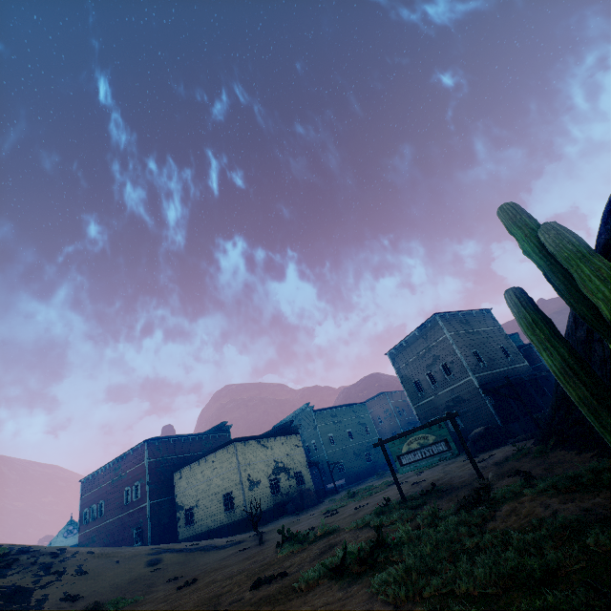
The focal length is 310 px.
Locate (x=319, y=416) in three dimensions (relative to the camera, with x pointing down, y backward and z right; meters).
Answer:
(17.87, -49.09, 2.22)

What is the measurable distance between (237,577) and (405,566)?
7040 millimetres

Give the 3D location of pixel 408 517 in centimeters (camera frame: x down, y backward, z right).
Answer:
(583, -839, 282)

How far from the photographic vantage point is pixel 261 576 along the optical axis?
26.2ft

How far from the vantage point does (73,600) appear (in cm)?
1224

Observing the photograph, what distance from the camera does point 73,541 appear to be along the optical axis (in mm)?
60531

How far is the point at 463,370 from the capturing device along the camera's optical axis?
25781 millimetres

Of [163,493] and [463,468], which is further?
[163,493]

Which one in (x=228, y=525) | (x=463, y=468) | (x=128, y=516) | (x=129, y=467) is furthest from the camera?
(x=129, y=467)

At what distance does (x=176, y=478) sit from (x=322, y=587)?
33.4 m

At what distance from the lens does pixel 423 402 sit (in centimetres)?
2975

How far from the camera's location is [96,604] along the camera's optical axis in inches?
401

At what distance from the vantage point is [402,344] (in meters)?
31.9

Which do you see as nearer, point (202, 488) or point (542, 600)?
point (542, 600)

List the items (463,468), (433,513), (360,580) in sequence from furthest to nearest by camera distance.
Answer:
1. (463,468)
2. (433,513)
3. (360,580)

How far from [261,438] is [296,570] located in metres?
25.5

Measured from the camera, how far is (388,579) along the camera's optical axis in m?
4.59

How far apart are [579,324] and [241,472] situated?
90.7 ft

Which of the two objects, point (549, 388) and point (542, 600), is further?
point (549, 388)

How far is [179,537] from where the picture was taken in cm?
3009

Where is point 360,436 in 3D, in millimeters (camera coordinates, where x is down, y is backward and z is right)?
(21901, -50969, 9158)

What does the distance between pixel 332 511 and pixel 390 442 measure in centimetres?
817

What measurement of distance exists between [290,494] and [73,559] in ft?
62.4
